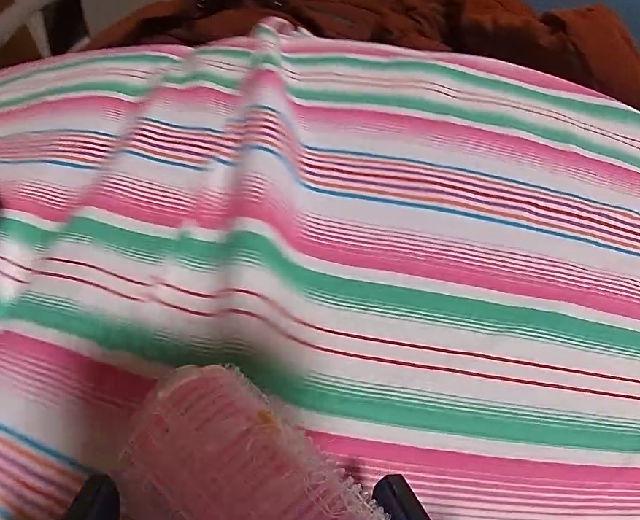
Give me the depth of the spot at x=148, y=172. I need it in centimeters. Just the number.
21.2
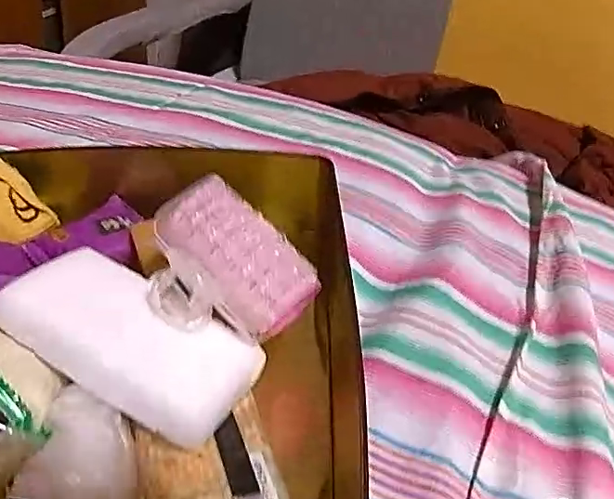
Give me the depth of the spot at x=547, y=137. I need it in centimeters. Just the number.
79.1
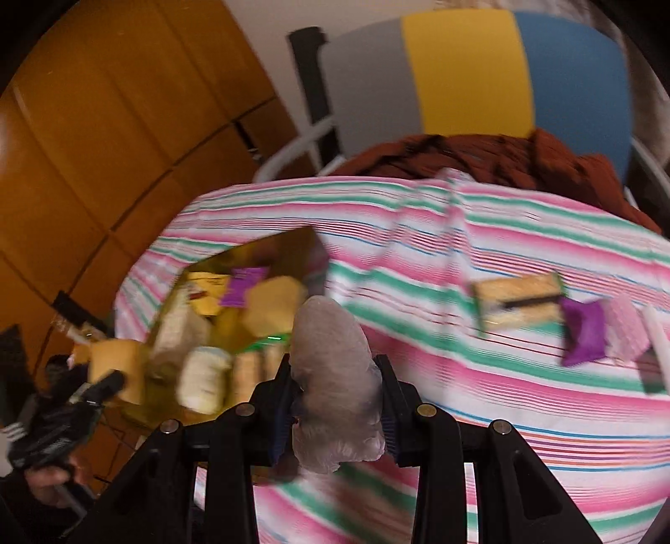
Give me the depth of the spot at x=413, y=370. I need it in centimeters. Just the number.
20.5
